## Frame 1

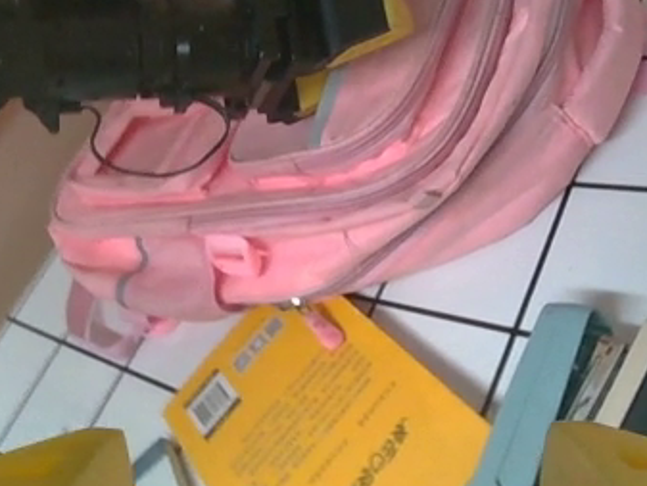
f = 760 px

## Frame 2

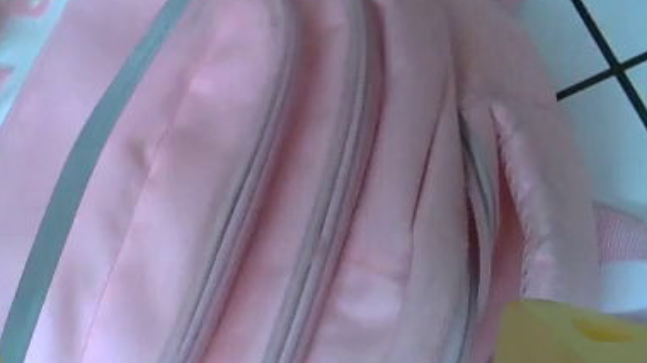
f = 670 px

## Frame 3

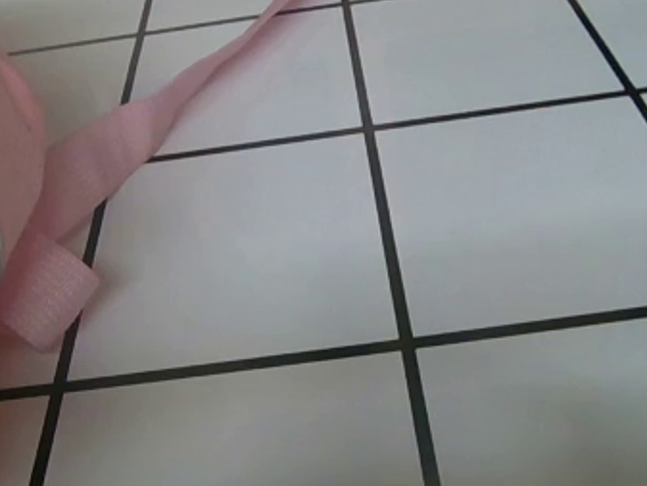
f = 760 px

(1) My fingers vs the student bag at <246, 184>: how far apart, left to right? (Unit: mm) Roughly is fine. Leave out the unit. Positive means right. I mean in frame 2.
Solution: +3
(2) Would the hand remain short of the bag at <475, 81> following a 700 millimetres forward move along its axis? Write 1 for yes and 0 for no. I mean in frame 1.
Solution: 0
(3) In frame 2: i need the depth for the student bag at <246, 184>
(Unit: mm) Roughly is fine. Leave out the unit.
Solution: 226
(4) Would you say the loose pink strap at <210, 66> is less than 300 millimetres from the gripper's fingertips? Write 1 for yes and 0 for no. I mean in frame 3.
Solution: 1
